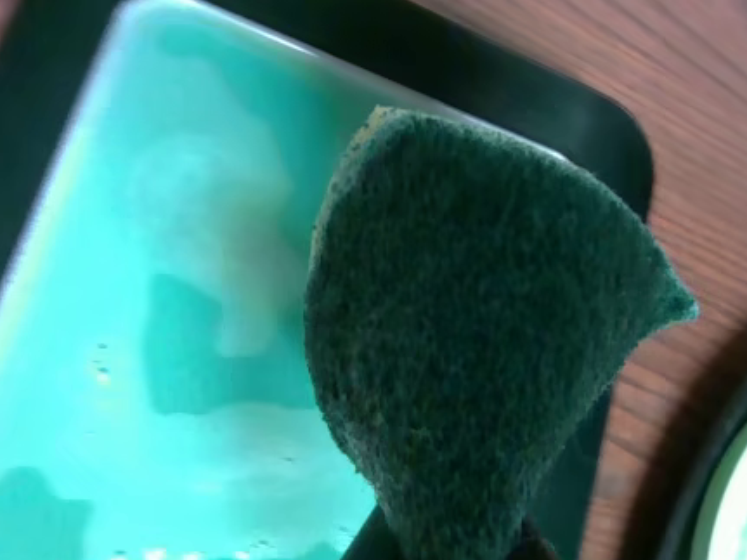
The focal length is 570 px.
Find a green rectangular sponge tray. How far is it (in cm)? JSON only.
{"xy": [96, 359], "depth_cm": 16.5}
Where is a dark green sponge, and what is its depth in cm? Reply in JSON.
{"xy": [479, 344], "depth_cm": 7.1}
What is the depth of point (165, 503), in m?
0.17
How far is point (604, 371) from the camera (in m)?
0.08
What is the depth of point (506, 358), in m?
0.07
